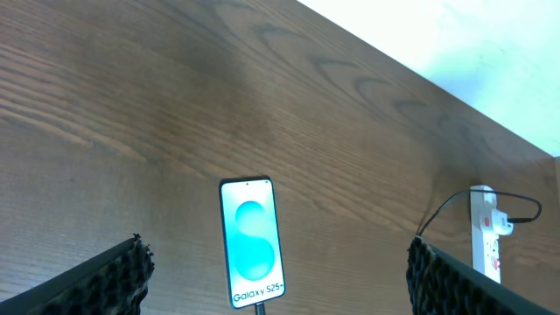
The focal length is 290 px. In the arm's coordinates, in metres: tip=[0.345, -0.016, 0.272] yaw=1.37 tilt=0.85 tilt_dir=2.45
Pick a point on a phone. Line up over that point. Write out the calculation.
Phone: at (249, 222)
Where the gripper would land: (168, 241)
Gap right in the picture ≈ 0.097 m
Gap up in the picture ≈ 0.024 m
Picture right, in the arm's axes = (cos(yaw), sin(yaw)) = (cos(1.37), sin(1.37)) = (0.199, 0.980)
Picture up, in the arm's axes = (-sin(yaw), cos(yaw)) = (-0.980, 0.199)
Move = gap right × picture right + gap up × picture up = 0.097 × (0.199, 0.980) + 0.024 × (-0.980, 0.199) = (-0.004, 0.100) m
Goal = tip + move = (0.345, -0.016) + (-0.004, 0.100) = (0.341, 0.084) m
Distance to move = √((-0.004)² + 0.100²) = 0.100 m
Lined up before moving (within 0.02 m)? 0.100 ≥ 0.02, so no
